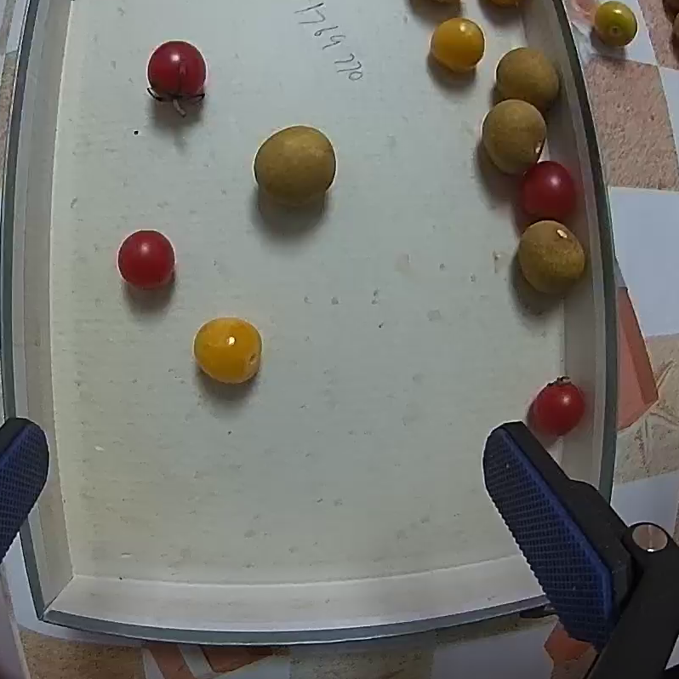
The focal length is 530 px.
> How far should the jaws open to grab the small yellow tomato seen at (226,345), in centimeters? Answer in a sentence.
Width-wise, the small yellow tomato seen at (226,345) comes in at 2.2 cm.
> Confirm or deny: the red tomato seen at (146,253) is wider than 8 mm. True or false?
True
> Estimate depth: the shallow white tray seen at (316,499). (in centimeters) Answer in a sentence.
Along the camera's viewing axis, the shallow white tray seen at (316,499) is 18.1 cm out.
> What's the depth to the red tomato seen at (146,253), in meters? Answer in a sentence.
Relative to the camera, the red tomato seen at (146,253) sits at a depth of 0.172 m.
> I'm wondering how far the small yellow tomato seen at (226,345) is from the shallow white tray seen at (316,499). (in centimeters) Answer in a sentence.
The shallow white tray seen at (316,499) and the small yellow tomato seen at (226,345) are 6.9 cm apart.
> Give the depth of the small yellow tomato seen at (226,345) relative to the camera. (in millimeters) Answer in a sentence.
In camera coordinates, the small yellow tomato seen at (226,345) has a depth of 169 mm.
